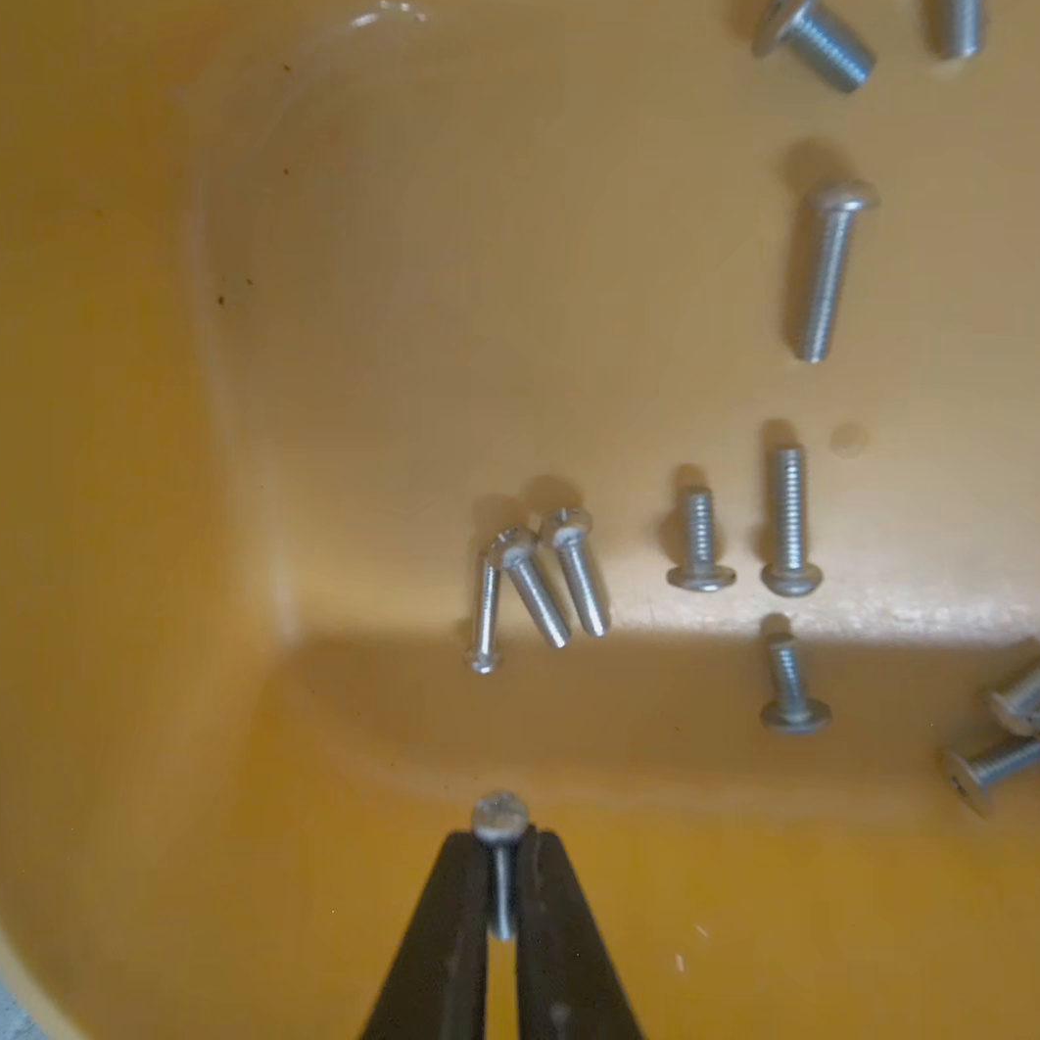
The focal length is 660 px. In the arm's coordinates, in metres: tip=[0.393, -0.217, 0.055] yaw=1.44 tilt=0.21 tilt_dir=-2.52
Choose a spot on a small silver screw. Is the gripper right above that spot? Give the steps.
Small silver screw: at (798, 22)
Where the gripper would land: (513, 846)
Error right in the image ~ 0.034 m
Error up in the image ~ 0.104 m
Image right, in the arm's axes = (cos(yaw), sin(yaw)) = (cos(1.44), sin(1.44)) = (0.130, 0.991)
Image up, in the arm's axes = (-sin(yaw), cos(yaw)) = (-0.991, 0.130)
Move = error right * image right + error up * image up = 0.034 * (0.130, 0.991) + 0.104 * (-0.991, 0.130) = (-0.099, 0.047) m
Goal = tip + move = (0.393, -0.217) + (-0.099, 0.047) = (0.294, -0.170) m
Distance to move = sqrt((-0.099)**2 + 0.047**2) = 0.110 m
Lined up (within 0.02 m)? 0.110 >= 0.02, so no
